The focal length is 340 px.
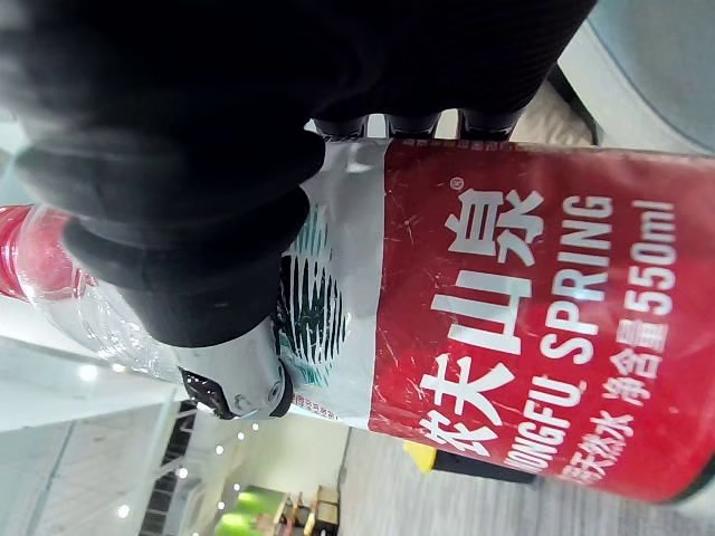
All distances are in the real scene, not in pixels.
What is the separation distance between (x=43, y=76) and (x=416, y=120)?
73 millimetres

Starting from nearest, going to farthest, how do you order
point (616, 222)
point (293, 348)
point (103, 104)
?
point (103, 104)
point (616, 222)
point (293, 348)

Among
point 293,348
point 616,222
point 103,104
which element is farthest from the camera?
point 293,348

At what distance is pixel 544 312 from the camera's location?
0.208 ft

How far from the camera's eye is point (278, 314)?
0.249ft

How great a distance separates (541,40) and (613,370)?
6.2cm

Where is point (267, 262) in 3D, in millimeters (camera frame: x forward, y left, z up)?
(60, 15, 3)

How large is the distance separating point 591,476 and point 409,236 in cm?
6.9

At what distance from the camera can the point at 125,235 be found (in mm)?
50

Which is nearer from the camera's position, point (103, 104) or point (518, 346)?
point (103, 104)

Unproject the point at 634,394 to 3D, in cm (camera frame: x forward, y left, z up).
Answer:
(6.1, -5.2, -2.1)

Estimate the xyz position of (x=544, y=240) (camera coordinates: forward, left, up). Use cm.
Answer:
(6.4, -3.7, 0.8)

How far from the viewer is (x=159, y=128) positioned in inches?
1.63

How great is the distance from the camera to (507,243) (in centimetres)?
6.6

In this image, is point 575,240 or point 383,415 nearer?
point 575,240

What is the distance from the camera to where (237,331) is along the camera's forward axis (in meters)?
0.07

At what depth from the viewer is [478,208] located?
0.07m

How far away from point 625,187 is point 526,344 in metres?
0.03

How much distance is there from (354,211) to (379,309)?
0.02 metres

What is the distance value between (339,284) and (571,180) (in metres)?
0.05

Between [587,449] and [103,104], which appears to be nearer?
[103,104]

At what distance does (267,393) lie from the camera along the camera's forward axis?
3.19 inches

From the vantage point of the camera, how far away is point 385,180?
7.3 centimetres
